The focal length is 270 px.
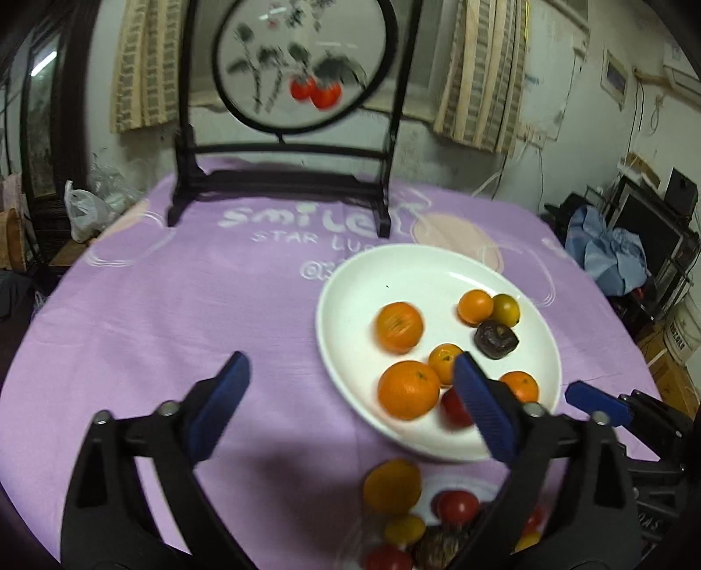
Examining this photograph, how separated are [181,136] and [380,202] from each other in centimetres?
34.5

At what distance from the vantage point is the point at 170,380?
0.176 meters

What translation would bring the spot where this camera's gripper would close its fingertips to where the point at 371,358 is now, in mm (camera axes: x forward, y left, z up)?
(96, -19, -35)

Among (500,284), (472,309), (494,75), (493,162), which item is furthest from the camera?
(493,162)

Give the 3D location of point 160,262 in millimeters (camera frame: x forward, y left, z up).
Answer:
(275, 237, 20)

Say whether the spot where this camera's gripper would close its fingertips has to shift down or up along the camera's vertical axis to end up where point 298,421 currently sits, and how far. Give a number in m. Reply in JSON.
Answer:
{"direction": "down", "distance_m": 0.072}

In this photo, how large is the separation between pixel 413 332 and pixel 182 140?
1.421 feet

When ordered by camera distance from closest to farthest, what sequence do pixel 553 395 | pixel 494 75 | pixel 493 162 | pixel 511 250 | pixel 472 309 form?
pixel 553 395 < pixel 472 309 < pixel 511 250 < pixel 494 75 < pixel 493 162

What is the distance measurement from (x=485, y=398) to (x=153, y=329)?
270mm

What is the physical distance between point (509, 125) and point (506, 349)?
35.44 inches

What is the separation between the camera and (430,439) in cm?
16.9

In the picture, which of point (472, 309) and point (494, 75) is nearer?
point (472, 309)

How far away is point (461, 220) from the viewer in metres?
0.443

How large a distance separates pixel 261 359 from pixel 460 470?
0.188 m

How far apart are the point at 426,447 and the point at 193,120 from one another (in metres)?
1.196

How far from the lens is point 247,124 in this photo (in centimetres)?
35.6

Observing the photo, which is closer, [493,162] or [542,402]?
[542,402]

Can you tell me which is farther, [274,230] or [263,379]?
[274,230]

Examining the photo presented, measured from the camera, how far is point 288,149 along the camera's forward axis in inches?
14.61

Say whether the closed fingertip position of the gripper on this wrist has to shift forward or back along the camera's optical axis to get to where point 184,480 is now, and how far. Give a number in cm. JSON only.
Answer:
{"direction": "back", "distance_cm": 9.1}

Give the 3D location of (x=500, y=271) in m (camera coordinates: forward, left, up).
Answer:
(0.356, -0.221, 0.010)

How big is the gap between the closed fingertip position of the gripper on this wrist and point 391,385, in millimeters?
62

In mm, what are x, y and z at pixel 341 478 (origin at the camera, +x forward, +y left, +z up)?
(148, 7, -137)

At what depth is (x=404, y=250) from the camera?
31.7cm

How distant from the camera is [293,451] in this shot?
6.26 inches

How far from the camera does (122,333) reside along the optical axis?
0.190 meters

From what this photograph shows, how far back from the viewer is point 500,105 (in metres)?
0.687
